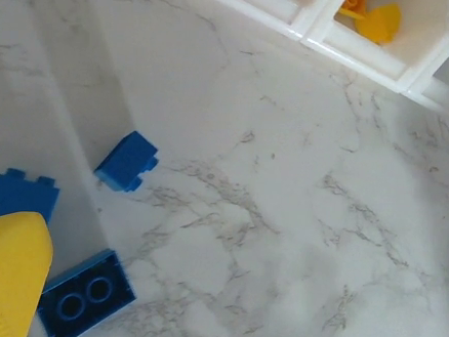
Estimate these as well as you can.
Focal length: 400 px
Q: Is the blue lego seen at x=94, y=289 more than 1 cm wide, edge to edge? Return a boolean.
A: True
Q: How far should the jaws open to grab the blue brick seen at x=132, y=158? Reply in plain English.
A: It's about 2.1 cm across.
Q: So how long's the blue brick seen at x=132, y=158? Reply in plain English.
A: Approximately 3.4 cm.
